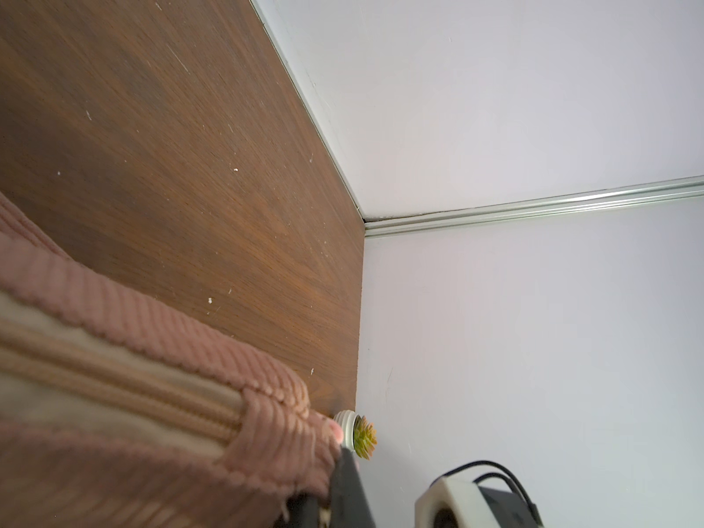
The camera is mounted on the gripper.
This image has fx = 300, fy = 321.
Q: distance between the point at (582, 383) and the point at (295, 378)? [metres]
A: roughly 0.67 m
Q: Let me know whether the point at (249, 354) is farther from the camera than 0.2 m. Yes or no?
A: No
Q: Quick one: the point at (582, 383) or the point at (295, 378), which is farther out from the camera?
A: The point at (582, 383) is more distant.
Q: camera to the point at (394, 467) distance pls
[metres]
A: It's roughly 0.60 m from the lens.
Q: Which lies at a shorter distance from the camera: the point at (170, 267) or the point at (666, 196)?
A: The point at (170, 267) is closer.
